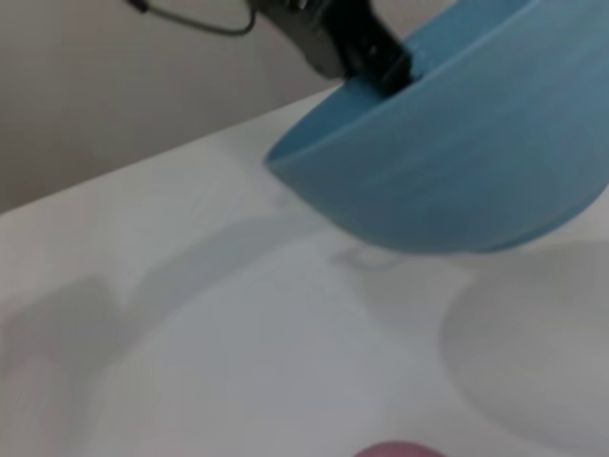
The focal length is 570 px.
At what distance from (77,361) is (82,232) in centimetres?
18.2

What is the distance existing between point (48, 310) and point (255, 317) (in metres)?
0.168

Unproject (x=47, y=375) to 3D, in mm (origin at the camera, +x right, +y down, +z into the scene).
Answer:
(-163, 90, 360)

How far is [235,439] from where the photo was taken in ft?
0.930

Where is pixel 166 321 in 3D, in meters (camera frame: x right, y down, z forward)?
(-0.094, 0.059, 0.376)

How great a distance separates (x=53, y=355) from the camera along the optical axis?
375 millimetres

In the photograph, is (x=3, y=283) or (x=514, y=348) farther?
(x=3, y=283)

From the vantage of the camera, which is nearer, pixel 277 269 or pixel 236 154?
pixel 277 269

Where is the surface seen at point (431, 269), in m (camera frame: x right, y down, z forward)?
(0.074, 0.025, 0.354)

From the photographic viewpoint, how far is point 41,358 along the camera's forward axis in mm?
375

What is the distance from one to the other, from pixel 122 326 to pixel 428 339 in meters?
0.202

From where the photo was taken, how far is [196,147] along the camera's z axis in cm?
62.3

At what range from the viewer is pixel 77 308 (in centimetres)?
41.4

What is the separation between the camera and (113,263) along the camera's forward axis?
17.99 inches

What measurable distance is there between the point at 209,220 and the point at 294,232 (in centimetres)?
8.8

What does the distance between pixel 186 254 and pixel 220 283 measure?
5.7cm

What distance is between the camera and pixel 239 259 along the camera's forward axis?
0.417 meters

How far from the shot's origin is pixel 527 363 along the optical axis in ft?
0.916

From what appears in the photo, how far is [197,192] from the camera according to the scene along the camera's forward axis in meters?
0.529

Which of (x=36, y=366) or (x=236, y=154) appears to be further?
(x=236, y=154)

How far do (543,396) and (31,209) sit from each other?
513 mm
